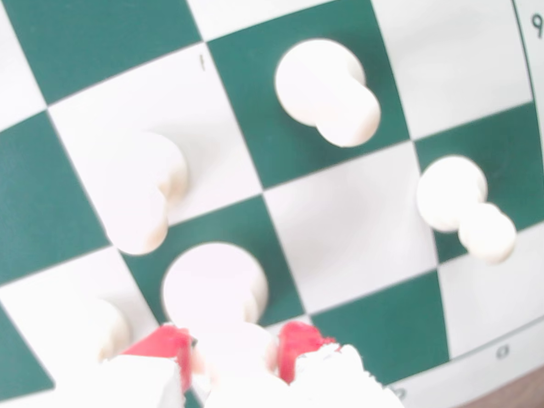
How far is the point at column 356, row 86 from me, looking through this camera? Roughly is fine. 0.10 meters
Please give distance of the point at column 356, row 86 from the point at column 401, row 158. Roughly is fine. 0.04 meters
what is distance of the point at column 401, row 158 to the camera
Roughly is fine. 0.13 meters
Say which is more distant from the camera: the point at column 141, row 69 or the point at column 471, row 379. the point at column 471, row 379
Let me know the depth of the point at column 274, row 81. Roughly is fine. 0.12 meters
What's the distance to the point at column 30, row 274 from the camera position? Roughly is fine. 0.13 meters
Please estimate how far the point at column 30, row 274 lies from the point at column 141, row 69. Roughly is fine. 0.06 meters
